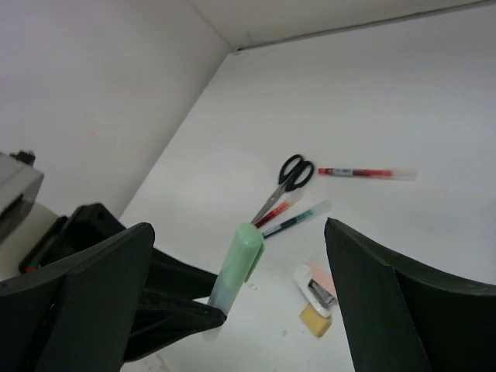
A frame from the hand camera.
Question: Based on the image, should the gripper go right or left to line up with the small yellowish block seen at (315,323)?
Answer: right

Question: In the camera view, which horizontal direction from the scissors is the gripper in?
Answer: left

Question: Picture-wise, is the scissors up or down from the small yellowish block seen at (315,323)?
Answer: up

